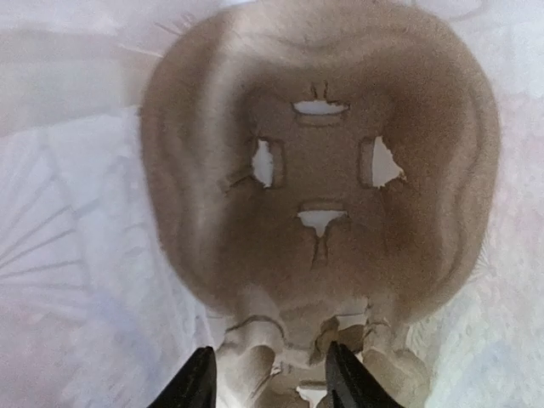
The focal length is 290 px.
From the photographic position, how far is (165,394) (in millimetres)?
61

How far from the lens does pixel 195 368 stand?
0.07 meters

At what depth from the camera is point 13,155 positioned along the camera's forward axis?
11.8cm

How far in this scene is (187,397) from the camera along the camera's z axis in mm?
63

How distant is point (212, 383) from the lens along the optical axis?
0.09 meters
